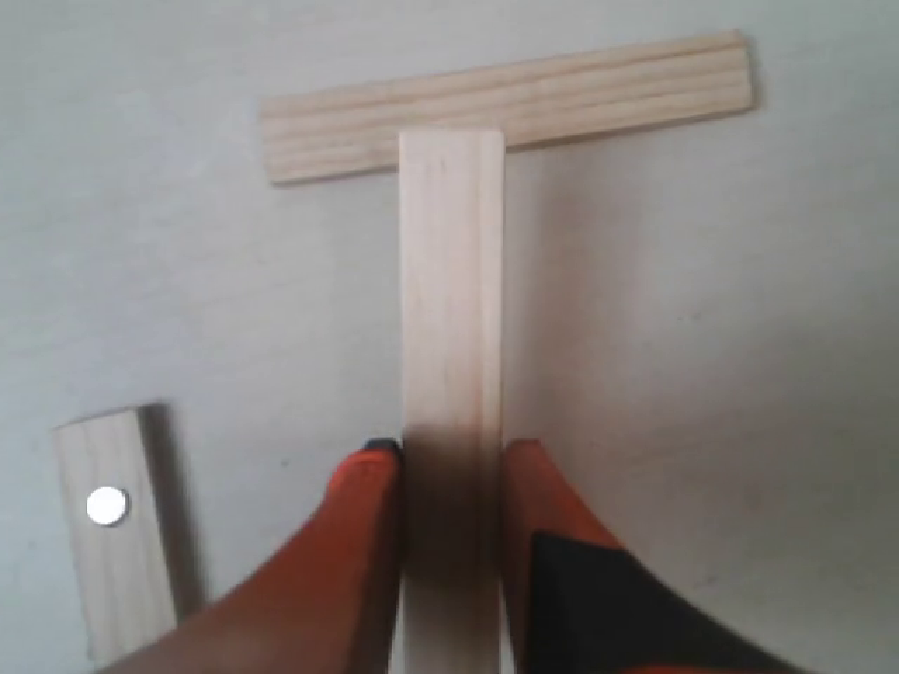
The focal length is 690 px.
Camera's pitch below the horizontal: 85°
